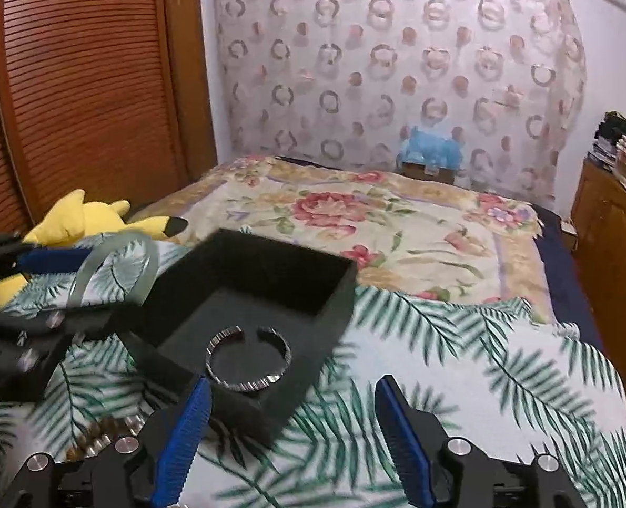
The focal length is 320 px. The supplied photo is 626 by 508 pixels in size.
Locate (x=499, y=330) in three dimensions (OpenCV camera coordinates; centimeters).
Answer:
(16.1, 6.0, 24.0)

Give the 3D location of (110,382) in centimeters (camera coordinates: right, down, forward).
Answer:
(-16.0, 9.7, 20.5)

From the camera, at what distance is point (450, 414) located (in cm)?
18.2

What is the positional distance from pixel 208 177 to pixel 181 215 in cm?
40.7

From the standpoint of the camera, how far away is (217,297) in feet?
0.933

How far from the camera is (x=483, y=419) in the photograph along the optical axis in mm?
175

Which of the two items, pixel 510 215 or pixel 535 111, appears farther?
pixel 535 111

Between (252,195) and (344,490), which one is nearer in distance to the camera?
(344,490)

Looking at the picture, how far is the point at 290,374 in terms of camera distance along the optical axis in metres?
0.162

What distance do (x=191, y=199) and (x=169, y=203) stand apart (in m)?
0.082

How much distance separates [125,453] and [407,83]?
205.2cm

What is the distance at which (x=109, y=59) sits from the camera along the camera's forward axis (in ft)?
2.713

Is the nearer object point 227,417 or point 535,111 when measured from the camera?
point 227,417

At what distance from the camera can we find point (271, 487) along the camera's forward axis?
0.147 metres

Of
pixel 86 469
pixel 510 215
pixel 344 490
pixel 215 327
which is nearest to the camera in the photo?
pixel 86 469

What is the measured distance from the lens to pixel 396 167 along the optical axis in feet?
6.333

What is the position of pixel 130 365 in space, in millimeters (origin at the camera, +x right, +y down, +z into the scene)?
(-148, 86, 220)

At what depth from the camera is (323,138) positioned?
6.711 ft

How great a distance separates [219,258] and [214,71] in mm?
2283

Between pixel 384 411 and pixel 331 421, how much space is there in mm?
98

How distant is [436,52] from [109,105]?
1.679 m

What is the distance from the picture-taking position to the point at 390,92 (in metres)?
1.756

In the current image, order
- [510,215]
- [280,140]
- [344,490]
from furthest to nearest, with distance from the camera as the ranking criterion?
1. [280,140]
2. [510,215]
3. [344,490]
